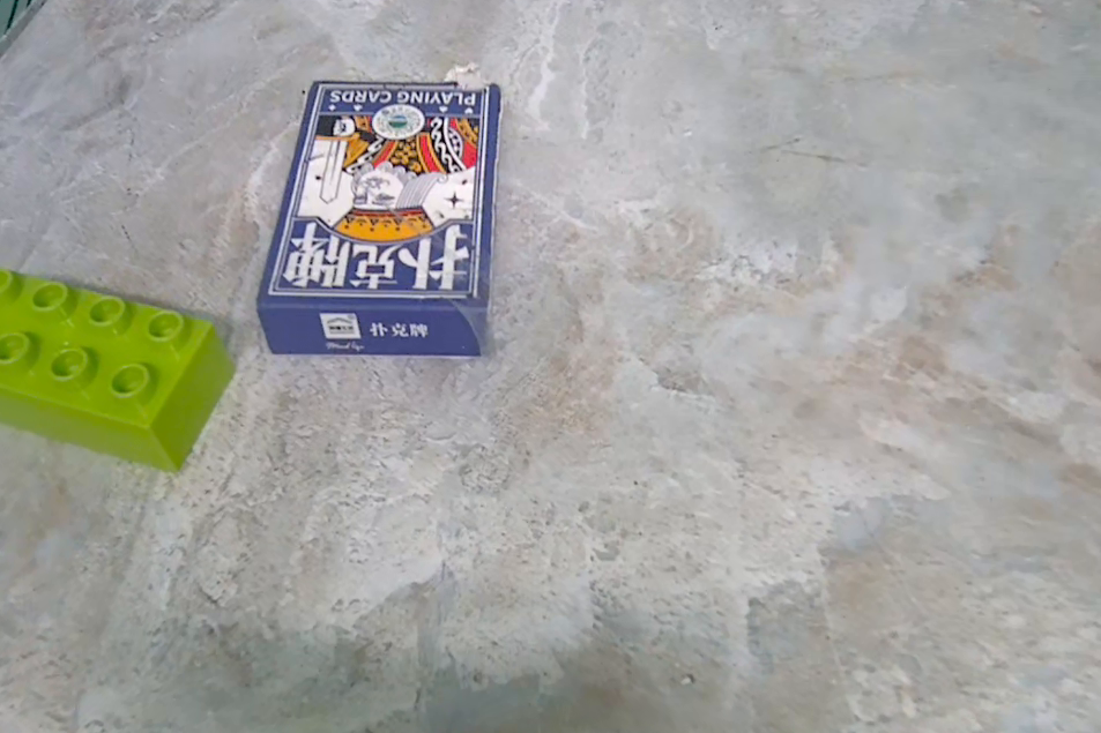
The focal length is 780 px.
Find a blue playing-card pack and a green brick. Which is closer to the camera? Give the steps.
Blue playing-card pack: at (382, 242), depth ~ 21.5 cm
Green brick: at (105, 373), depth ~ 19.4 cm
Compare the depths: 19.4 < 21.5
Closer to the camera: green brick
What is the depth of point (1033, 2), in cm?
30.3
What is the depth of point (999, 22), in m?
0.29
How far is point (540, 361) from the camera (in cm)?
21.4
